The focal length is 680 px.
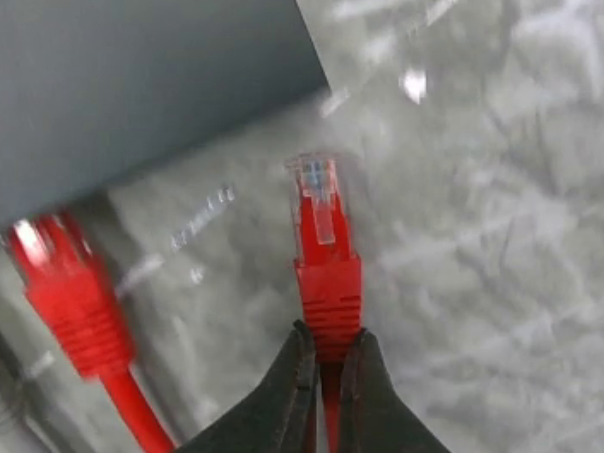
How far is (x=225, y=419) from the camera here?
9.4 cm

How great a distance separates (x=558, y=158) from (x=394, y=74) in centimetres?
4.3

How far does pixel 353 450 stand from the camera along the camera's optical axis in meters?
0.08

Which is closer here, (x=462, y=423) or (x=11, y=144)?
(x=11, y=144)

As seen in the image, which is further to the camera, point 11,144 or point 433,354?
point 433,354

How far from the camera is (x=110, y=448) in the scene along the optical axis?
15.3cm

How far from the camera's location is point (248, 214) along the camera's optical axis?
0.14 metres

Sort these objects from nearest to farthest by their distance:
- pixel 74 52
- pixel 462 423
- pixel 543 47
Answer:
pixel 74 52, pixel 543 47, pixel 462 423

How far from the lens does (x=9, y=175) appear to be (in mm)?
111

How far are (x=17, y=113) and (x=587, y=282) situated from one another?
128mm

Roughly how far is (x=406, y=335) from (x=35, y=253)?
0.08m

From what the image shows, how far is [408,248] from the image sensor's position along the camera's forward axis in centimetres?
15.1

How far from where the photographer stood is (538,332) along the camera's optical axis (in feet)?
0.53

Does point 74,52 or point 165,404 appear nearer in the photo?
point 74,52

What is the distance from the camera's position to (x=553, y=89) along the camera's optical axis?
0.15m

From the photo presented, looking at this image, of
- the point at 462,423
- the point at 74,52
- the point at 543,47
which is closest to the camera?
the point at 74,52

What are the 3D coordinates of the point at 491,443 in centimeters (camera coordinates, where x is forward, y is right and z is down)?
(16.7, 4.9, 5.6)

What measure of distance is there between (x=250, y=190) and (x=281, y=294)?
0.02 m

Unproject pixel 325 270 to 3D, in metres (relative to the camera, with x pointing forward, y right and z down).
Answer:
(0.135, 0.005, 0.009)

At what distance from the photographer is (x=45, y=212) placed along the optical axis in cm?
11.4

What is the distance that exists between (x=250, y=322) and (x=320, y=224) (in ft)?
0.10

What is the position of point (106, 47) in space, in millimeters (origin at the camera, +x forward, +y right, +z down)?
(108, -30, -27)
